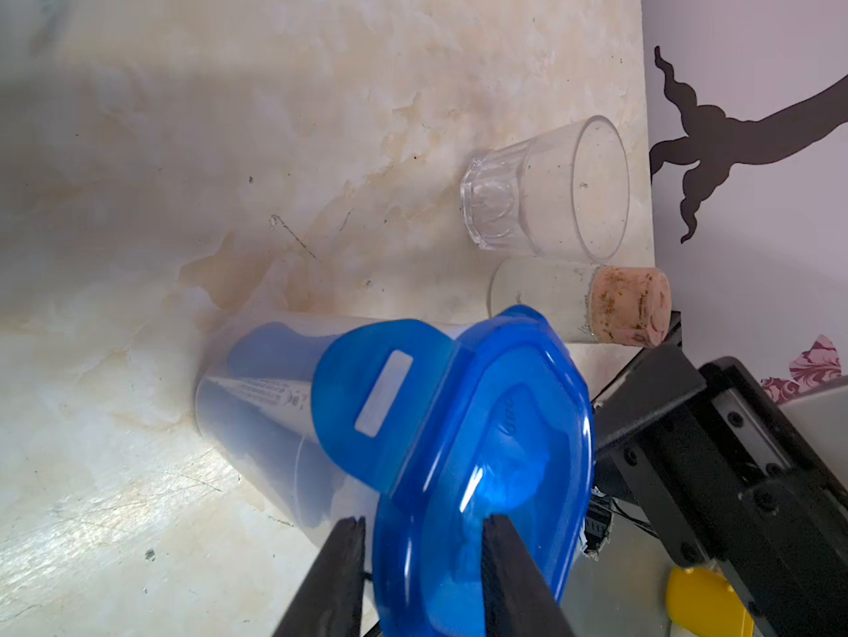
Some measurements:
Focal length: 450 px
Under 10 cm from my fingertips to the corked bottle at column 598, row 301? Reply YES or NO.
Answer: NO
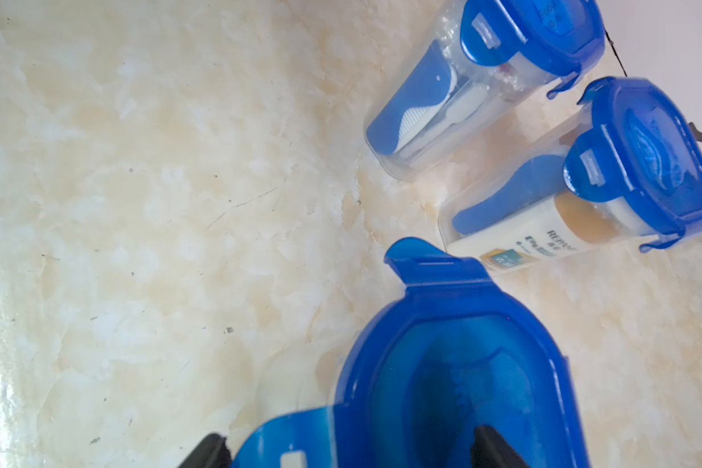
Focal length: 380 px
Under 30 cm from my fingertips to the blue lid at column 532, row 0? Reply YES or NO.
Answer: YES
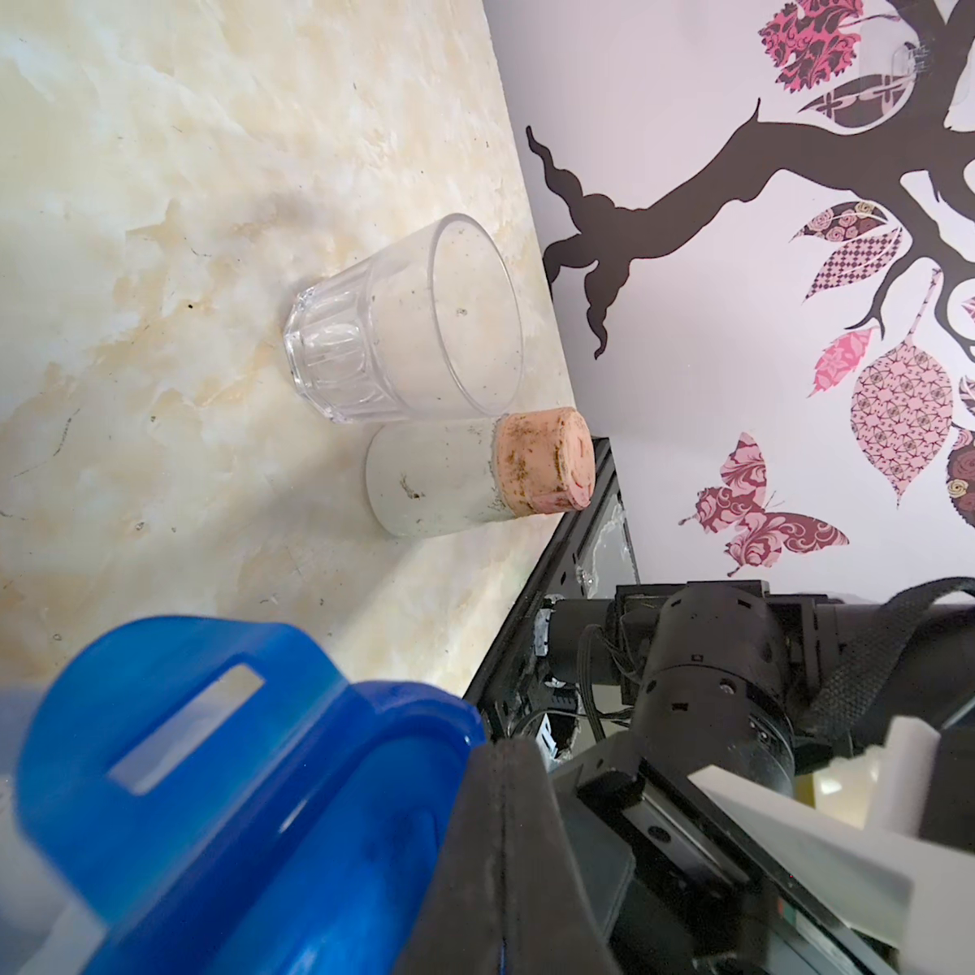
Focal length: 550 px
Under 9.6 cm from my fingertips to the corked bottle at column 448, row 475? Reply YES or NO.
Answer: NO
